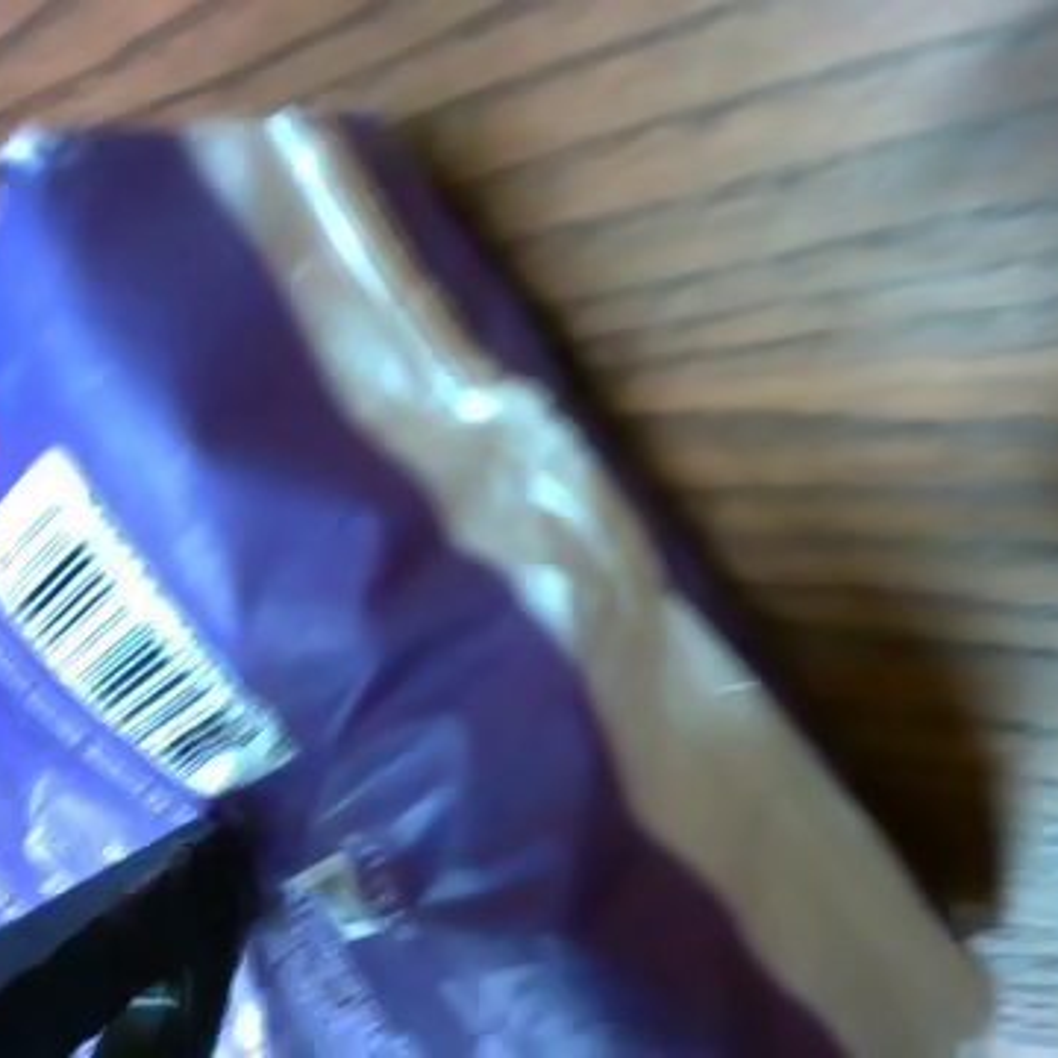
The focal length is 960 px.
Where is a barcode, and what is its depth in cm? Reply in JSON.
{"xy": [119, 650], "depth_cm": 9.0}
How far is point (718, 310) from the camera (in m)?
0.11
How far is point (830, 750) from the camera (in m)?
0.12
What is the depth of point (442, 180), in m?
0.12
